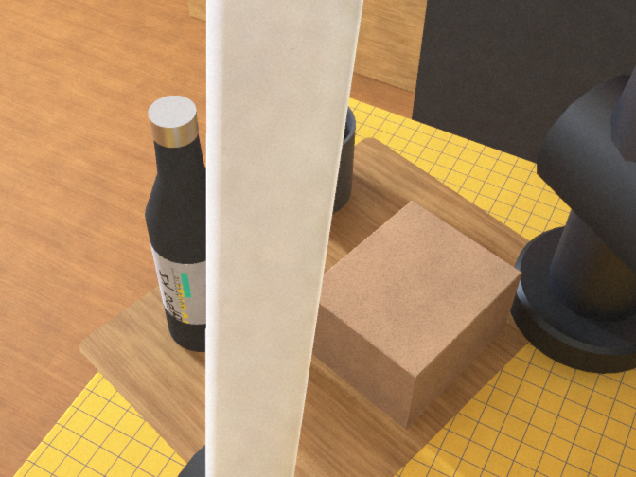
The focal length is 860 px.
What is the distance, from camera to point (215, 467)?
0.38 meters

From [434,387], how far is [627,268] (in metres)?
0.16

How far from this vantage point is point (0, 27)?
224.7 cm

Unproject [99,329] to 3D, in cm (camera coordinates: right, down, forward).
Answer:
(-18.0, 7.5, 70.1)

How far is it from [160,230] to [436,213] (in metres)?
0.30

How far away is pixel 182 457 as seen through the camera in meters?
0.63

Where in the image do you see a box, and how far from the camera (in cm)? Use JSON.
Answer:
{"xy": [411, 310], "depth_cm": 62.4}

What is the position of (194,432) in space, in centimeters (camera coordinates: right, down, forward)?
(-9.3, 14.6, 64.4)

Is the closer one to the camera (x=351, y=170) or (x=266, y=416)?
(x=266, y=416)

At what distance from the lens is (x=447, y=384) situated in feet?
2.19

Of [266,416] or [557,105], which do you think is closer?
[266,416]

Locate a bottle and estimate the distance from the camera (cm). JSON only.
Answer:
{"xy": [179, 219], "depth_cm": 57.4}

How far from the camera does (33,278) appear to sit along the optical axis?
171.7cm

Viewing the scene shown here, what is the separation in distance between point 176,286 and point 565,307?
1.000ft

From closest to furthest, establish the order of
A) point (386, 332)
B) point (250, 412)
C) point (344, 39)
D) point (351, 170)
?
point (344, 39)
point (250, 412)
point (386, 332)
point (351, 170)

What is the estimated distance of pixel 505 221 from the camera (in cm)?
78.4

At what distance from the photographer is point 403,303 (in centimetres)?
62.9

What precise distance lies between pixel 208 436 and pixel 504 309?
0.36 meters

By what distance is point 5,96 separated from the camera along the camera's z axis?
6.801 ft
